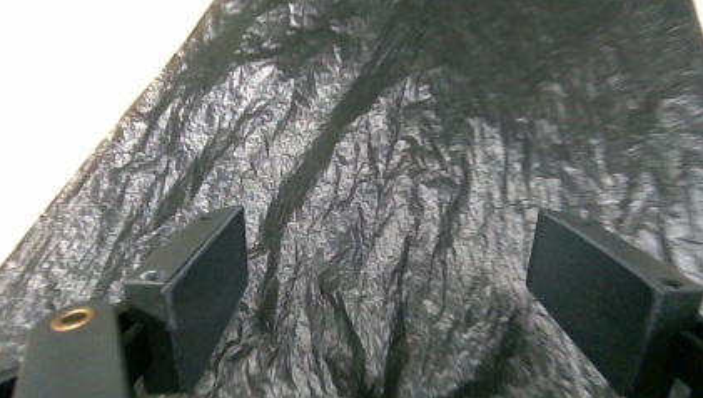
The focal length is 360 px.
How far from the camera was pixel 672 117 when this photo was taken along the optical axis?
137 millimetres

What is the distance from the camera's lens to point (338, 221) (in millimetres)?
120

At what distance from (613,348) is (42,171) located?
179 mm

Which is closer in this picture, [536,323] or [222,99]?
[536,323]

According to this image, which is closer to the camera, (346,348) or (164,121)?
(346,348)

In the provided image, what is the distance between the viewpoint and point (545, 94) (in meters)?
0.14

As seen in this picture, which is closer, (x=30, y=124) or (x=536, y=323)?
(x=536, y=323)

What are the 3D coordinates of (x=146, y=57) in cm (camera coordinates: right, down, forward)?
(-9.2, -6.3, 16.1)

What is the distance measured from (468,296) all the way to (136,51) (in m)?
0.17

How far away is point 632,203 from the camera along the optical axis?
12.1 cm

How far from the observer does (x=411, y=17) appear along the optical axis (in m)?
0.17

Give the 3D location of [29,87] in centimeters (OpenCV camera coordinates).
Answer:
(-13.7, -4.7, 15.4)

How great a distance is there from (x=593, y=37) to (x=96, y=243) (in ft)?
0.69

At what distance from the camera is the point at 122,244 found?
0.12m

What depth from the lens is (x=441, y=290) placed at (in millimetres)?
111

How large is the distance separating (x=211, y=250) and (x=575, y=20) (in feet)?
0.60

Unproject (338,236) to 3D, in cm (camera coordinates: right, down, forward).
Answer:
(-0.4, 1.2, 11.8)

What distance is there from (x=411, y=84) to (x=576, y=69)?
0.227 feet

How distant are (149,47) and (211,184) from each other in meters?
0.09

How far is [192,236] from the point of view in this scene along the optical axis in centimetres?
7.3

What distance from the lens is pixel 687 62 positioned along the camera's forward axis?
0.15 meters
